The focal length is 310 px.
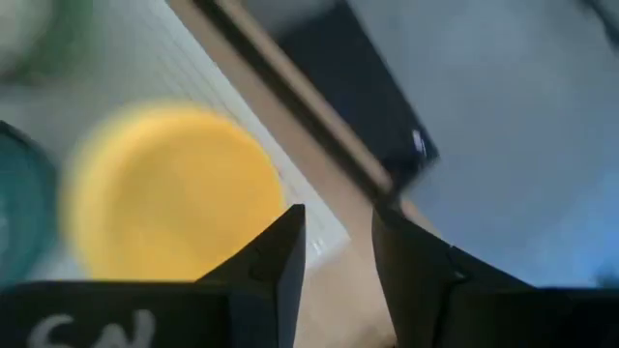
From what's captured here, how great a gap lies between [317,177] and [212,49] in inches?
7.12

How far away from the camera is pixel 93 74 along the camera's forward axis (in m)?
0.24

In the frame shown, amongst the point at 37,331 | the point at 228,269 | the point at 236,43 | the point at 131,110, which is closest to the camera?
the point at 37,331

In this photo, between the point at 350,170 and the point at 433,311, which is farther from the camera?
the point at 350,170

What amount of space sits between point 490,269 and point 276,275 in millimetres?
44

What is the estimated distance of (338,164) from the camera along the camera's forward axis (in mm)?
366

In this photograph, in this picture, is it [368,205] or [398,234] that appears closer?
[398,234]

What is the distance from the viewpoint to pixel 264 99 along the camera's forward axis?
351 mm

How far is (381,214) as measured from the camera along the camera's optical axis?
9.8 cm

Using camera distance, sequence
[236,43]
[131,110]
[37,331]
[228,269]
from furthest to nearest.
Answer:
[236,43]
[131,110]
[228,269]
[37,331]

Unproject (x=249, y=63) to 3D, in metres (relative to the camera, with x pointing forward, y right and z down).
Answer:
(0.346, -0.067, -0.122)

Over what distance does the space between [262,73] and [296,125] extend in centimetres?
6.8

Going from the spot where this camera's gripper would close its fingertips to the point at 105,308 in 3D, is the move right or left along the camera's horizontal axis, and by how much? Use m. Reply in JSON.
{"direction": "left", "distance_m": 0.033}

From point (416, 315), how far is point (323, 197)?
0.29 metres

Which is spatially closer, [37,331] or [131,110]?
[37,331]

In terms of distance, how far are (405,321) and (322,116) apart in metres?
0.30

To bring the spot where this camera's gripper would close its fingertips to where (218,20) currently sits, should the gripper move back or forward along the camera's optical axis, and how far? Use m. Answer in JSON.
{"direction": "forward", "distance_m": 0.231}

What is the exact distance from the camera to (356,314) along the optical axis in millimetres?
368

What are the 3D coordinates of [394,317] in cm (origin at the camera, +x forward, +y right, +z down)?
(8.6, 2.3, 4.0)

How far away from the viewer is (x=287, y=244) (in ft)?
0.25

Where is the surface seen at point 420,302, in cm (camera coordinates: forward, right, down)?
(7.1, 2.5, 2.9)

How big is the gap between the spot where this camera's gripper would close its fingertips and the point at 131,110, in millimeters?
211

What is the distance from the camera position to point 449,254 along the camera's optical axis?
7.1 centimetres

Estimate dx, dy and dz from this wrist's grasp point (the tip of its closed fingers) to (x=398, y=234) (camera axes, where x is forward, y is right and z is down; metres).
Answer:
(-0.027, 0.013, -0.003)

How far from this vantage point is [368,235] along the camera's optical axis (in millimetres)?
373

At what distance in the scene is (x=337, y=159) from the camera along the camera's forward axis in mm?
365
